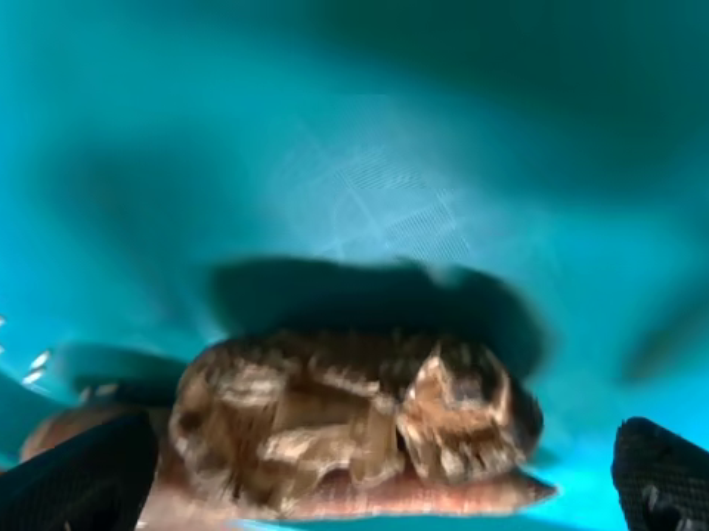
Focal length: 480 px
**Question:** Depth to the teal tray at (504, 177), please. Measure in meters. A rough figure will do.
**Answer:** 0.08 m.

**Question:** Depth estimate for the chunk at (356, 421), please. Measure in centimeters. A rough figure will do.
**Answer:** 9 cm.

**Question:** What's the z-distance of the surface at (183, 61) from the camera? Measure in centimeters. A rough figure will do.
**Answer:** 7 cm.

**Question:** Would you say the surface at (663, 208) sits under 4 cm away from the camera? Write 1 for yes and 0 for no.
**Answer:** 0

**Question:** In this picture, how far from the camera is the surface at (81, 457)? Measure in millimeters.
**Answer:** 76 mm.

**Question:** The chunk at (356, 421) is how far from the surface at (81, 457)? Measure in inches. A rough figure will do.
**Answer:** 2 in.

